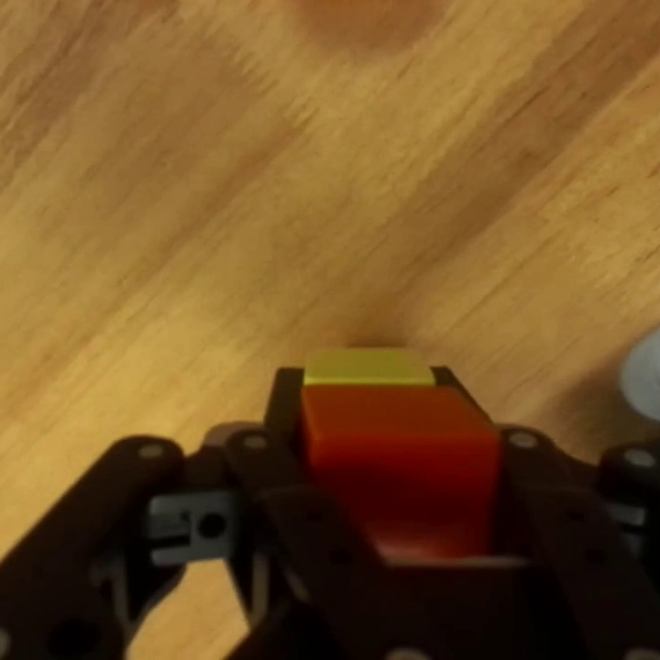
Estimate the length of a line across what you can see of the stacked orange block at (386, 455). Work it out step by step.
Real span ≈ 3.6 cm
Opposite edges: (303, 455), (500, 455)
Apparent span = 500 - 303 = 197 px
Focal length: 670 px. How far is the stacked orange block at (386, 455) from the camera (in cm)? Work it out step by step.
Depth = focal length * real span / apparent span = 670 * 3.6 / 197 = 12.2 cm
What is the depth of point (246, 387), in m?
0.192
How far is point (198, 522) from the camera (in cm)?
11.7
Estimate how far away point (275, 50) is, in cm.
17.1
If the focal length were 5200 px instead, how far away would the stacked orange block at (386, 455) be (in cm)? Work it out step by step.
Depth = focal length * real span / apparent span = 5200 * 3.6 / 197 = 95.0 cm
